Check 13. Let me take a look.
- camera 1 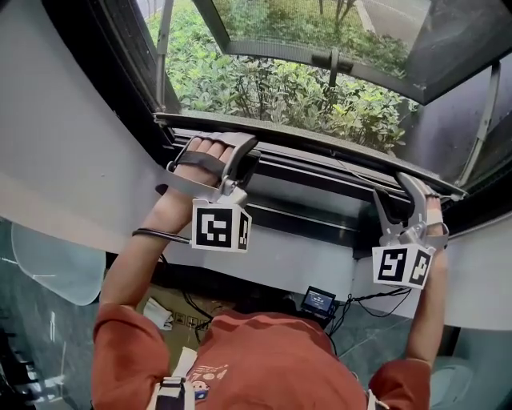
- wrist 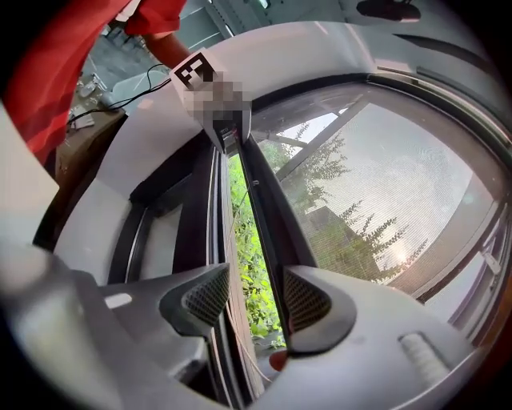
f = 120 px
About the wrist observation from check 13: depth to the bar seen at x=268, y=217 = 11.9 cm
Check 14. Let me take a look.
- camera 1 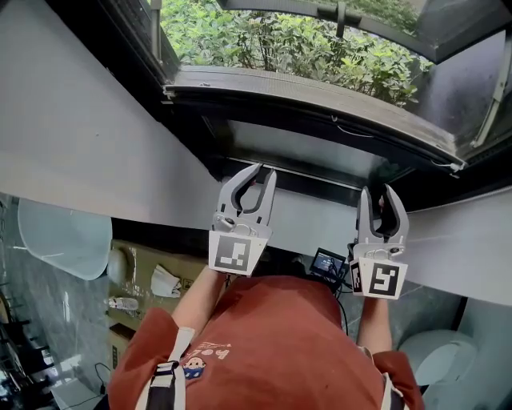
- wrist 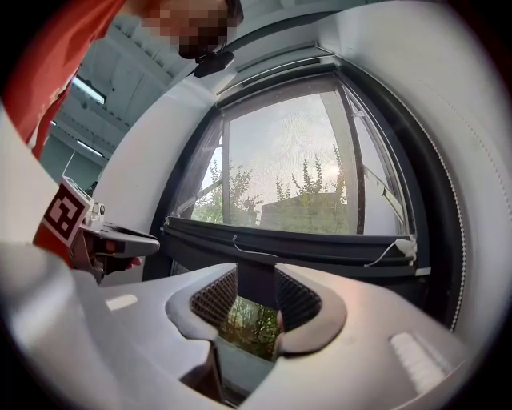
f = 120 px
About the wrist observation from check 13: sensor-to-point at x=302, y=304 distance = 5.9 cm
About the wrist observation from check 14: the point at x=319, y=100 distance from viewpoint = 44.8 cm
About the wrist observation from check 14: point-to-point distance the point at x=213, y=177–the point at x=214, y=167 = 6.4 cm
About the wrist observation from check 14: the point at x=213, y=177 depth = 65.4 cm
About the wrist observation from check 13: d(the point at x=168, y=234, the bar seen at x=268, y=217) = 79.1 cm
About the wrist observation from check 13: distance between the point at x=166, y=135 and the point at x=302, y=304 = 59.1 cm
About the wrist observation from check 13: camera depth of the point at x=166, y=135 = 37.3 cm
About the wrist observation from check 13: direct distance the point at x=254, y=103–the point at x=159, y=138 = 38.6 cm
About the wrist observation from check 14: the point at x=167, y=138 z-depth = 41.4 cm
